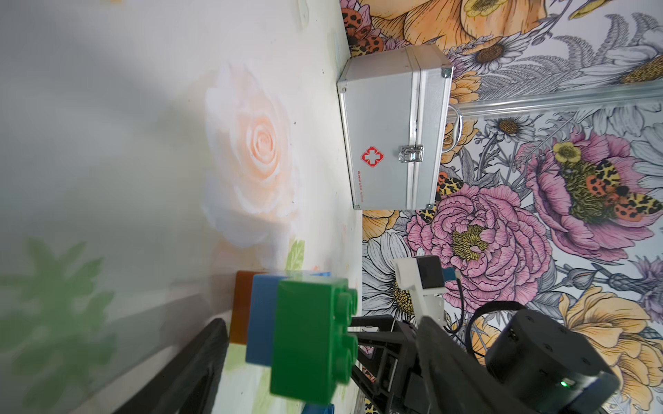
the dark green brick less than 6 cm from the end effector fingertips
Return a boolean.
True
